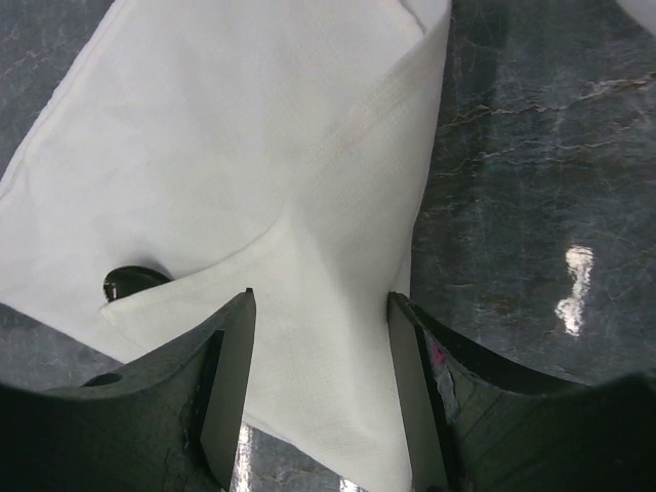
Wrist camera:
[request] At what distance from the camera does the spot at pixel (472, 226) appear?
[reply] about 17.5 cm
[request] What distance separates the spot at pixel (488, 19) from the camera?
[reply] about 16.2 cm
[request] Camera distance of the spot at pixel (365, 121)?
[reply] about 15.6 cm
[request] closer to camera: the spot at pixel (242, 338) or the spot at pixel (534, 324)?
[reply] the spot at pixel (242, 338)
